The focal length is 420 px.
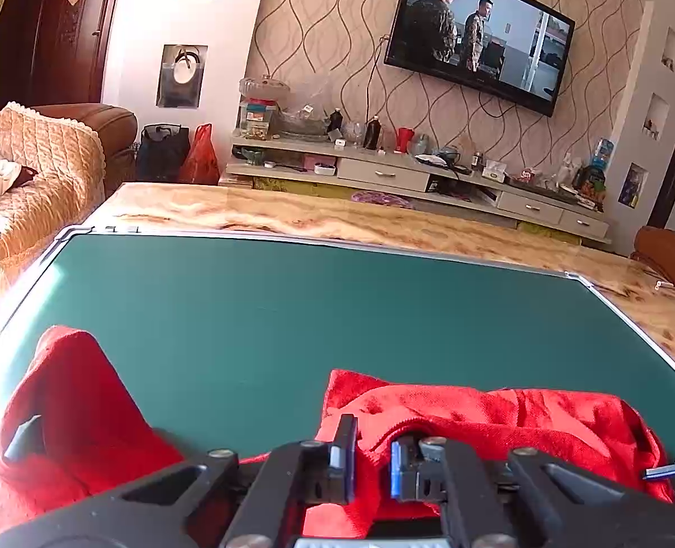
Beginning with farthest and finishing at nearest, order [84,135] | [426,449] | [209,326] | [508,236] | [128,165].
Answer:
1. [128,165]
2. [84,135]
3. [508,236]
4. [209,326]
5. [426,449]

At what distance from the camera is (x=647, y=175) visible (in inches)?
103.73

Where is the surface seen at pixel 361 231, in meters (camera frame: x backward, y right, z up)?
(-0.705, 0.040, 0.072)

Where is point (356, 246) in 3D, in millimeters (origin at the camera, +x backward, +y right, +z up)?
(-596, 26, 39)

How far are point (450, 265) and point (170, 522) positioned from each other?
58.8 cm

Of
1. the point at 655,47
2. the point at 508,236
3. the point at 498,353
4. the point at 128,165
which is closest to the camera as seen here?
the point at 498,353

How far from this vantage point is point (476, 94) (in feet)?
7.49

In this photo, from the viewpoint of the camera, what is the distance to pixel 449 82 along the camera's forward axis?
2228mm

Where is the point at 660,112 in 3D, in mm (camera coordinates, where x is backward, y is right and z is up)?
(-2392, 2469, 1375)

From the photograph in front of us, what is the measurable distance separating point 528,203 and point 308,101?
4.536 feet

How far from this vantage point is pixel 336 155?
2025 mm

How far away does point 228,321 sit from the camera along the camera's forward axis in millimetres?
382

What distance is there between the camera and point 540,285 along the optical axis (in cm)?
62.0

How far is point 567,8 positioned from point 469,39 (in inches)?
33.31

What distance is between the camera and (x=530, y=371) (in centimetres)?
39.6

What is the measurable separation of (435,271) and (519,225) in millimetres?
2025

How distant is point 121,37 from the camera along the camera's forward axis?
1807 mm

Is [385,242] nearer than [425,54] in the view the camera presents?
Yes

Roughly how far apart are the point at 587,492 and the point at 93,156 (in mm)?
1368

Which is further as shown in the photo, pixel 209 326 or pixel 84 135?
pixel 84 135

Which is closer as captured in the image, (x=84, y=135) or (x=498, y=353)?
(x=498, y=353)

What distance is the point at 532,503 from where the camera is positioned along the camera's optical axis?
66mm

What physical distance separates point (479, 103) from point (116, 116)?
1.99 meters
